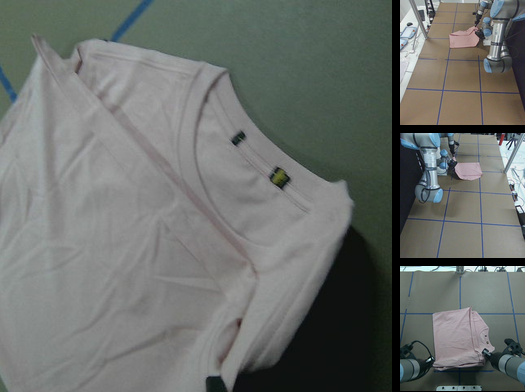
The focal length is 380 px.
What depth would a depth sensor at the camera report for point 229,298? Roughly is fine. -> 304 mm
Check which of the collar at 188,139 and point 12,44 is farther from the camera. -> point 12,44
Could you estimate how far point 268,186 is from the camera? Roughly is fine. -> 292 mm
